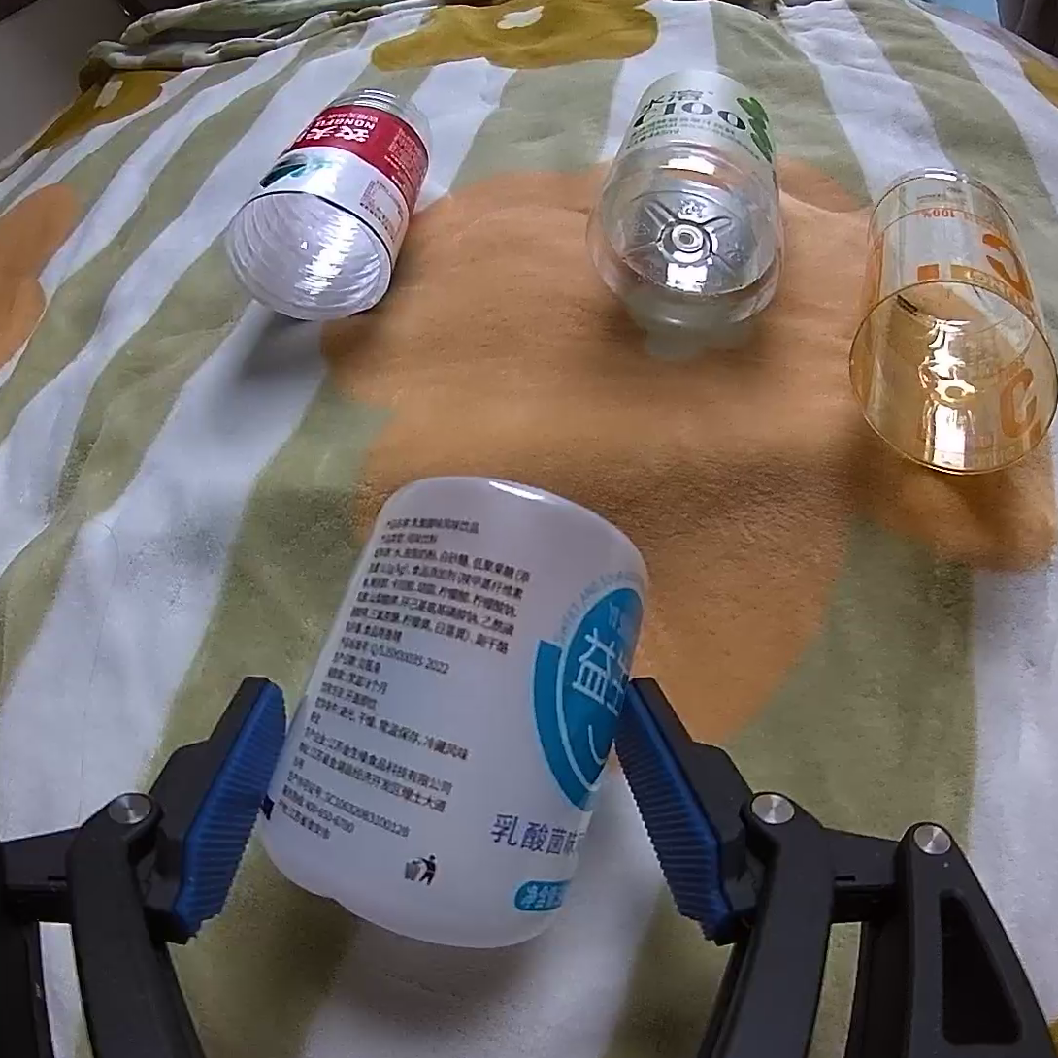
Question: A tray lid slides in from the camera's right side. Which is hidden last: the white cup or the green label near [700, 117]?
Answer: The white cup.

Question: Pushing the white cup over toward the green label near [700, 117]: left or right, camera view?
Answer: Right.

Question: Suppose the picture is drawn on a screen starting at its bottom row. Which shows up first, the red label near [376, 147] or the white cup?
Answer: The white cup.

